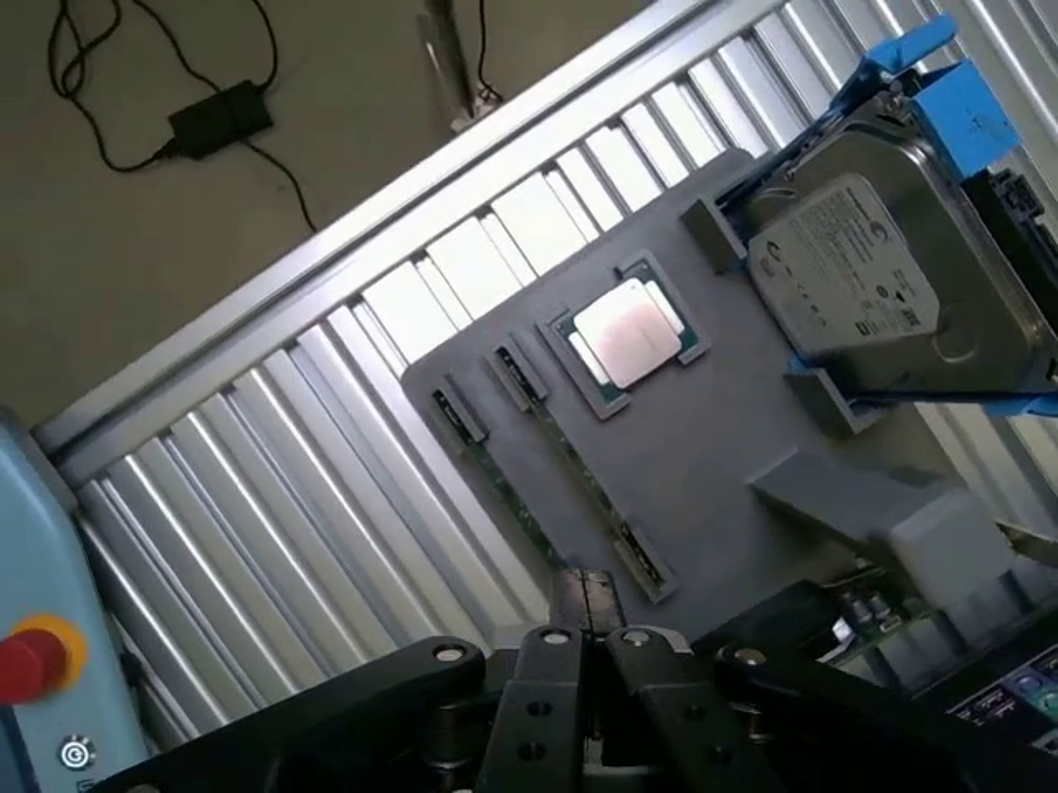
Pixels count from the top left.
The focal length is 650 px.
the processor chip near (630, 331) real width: 4.9 cm.
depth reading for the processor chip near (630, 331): 30.7 cm.
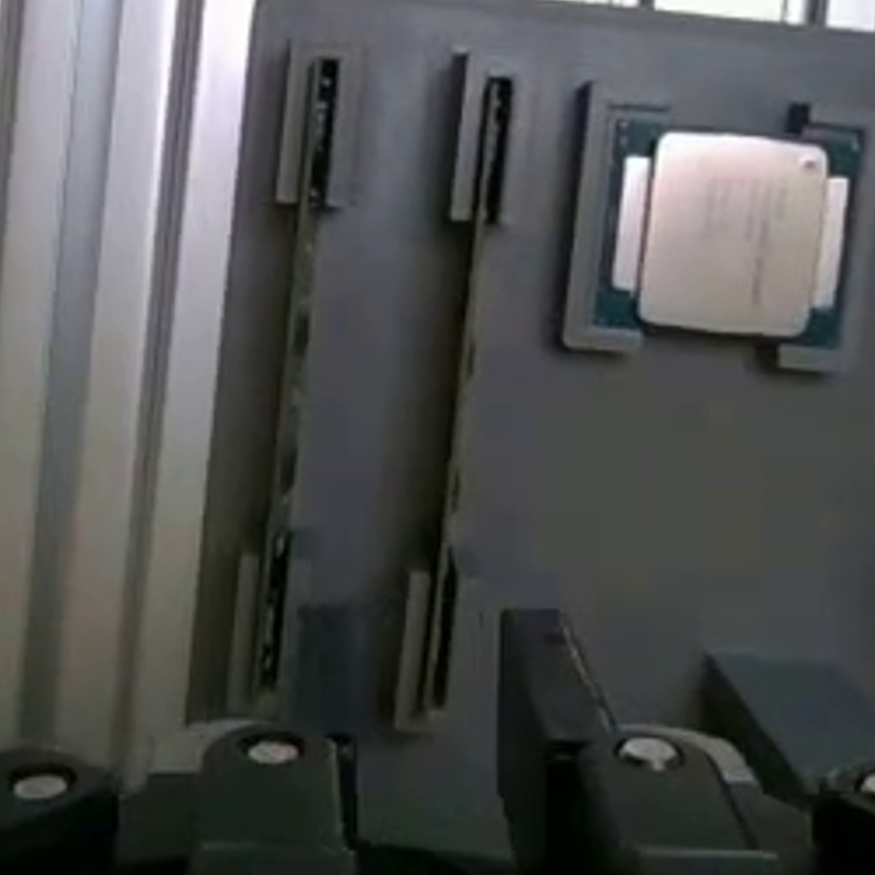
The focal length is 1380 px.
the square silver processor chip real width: 4.2 cm.
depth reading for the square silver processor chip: 29.3 cm.
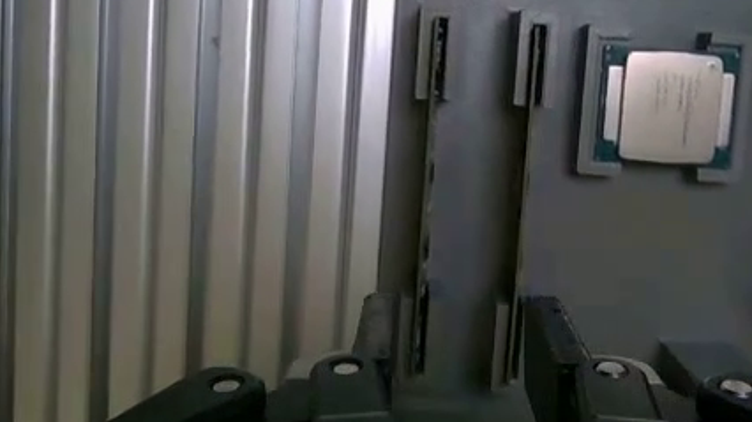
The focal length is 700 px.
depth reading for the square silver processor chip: 26.3 cm.
